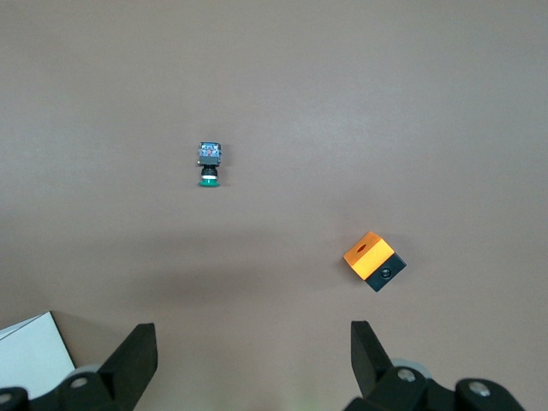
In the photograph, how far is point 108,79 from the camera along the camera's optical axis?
607mm

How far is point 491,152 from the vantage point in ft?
2.015

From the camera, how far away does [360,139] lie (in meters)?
0.614

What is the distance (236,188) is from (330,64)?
0.284 m

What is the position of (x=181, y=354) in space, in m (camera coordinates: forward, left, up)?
(0.665, 0.192, -0.299)

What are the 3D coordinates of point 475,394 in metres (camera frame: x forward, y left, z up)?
(0.093, -0.057, -0.053)

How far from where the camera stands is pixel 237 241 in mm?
638

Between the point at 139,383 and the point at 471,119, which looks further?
the point at 471,119

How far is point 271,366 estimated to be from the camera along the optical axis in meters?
0.667

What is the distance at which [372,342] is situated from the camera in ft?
0.411

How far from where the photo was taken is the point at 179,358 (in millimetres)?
666

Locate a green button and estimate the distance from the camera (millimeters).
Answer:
[207, 177], 599 millimeters

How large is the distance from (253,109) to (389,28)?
0.283m

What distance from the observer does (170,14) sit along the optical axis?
1.945 feet

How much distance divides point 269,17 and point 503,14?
0.417 m

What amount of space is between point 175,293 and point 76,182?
283mm

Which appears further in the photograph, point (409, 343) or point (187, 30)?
point (409, 343)

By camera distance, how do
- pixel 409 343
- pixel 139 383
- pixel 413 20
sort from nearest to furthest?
pixel 139 383 → pixel 413 20 → pixel 409 343
